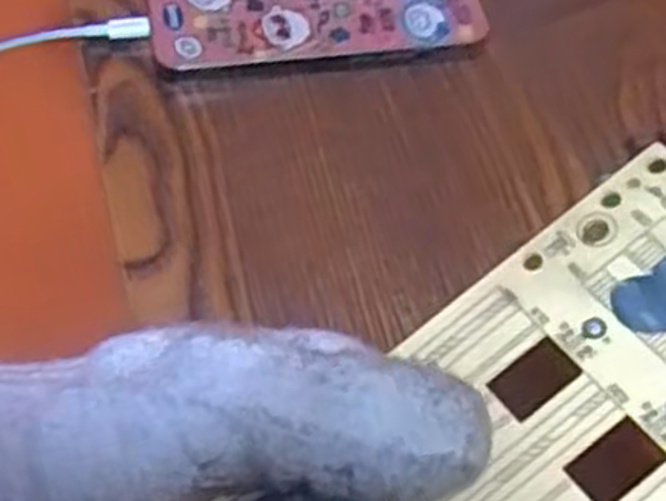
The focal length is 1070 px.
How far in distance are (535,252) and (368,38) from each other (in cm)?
24.7

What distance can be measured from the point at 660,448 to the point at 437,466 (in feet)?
0.14

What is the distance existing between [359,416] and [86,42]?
31.8 cm

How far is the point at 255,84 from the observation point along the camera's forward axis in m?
0.45

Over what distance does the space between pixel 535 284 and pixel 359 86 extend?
234 mm

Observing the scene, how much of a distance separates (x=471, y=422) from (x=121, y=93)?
0.975 ft

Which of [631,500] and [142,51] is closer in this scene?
[631,500]

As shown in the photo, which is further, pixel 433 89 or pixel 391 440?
pixel 433 89

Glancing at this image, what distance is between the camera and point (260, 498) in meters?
0.22

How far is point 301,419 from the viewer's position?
0.20 metres

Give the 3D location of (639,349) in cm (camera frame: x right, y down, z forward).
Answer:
(6.0, 1.9, 21.1)

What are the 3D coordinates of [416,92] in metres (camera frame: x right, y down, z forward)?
(0.034, -0.066, 0.443)

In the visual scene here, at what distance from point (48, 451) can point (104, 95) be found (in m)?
0.26

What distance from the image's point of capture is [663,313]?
21.2 cm

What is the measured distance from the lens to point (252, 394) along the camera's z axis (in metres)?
0.21

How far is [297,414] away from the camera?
0.660 feet

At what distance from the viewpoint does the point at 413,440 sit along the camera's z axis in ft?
0.64

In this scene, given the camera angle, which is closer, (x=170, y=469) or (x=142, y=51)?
(x=170, y=469)

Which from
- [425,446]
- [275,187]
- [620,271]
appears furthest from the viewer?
[275,187]

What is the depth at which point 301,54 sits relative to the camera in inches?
17.65

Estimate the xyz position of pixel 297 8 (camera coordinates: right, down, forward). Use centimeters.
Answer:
(-1.6, -10.5, 46.3)

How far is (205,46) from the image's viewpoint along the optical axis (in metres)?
0.45

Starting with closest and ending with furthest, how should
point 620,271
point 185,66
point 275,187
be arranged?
point 620,271 < point 275,187 < point 185,66
